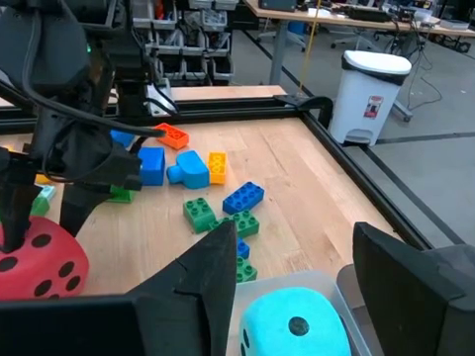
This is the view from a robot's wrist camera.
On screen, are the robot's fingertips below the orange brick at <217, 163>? yes
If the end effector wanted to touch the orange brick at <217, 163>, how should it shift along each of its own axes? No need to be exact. 10 cm left, 11 cm down, 42 cm forward
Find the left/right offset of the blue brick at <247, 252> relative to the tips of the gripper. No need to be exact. 4 cm left
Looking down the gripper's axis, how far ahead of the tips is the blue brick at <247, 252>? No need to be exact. about 25 cm
